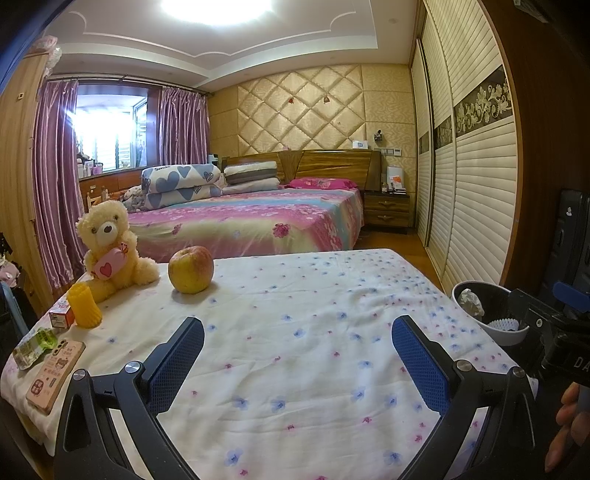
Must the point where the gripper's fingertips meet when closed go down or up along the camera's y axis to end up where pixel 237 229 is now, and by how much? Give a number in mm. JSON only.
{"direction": "up", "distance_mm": 131}

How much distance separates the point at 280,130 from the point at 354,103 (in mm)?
994

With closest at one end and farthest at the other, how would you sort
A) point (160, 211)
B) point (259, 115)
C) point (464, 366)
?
1. point (464, 366)
2. point (160, 211)
3. point (259, 115)

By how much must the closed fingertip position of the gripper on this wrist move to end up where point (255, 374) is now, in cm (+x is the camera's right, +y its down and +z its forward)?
(-4.4, 9.0, 8.6)

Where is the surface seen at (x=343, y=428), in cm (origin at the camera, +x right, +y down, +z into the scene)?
(3.8, 14.6, 15.1)

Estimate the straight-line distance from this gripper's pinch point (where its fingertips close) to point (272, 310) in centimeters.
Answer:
20.8

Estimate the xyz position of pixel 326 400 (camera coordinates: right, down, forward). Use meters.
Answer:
(0.026, 0.135, 0.183)

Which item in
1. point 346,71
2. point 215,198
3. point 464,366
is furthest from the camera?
point 346,71

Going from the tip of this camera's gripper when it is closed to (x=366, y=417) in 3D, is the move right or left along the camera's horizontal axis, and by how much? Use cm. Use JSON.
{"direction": "right", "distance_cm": 6.0}

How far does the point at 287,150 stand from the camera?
8.830 feet

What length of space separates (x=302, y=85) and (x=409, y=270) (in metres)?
2.866

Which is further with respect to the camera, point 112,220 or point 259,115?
point 259,115

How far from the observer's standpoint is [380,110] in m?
2.181

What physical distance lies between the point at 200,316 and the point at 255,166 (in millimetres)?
1902

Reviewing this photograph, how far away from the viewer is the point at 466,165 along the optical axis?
862mm

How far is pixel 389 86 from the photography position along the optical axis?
202.2 cm

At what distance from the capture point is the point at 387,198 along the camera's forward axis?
7.367ft

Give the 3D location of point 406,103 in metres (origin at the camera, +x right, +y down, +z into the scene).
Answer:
(1.278, -1.773, 2.040)

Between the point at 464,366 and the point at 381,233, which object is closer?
the point at 464,366

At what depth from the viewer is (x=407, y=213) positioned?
87.40 inches

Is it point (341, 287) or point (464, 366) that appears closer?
point (464, 366)

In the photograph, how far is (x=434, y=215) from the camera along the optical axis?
170.0 centimetres

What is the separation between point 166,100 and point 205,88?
2.253ft

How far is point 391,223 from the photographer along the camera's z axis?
2.288 m

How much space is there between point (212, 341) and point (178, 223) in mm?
918

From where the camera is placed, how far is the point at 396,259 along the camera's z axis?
49.2 centimetres

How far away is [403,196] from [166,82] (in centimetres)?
316.1
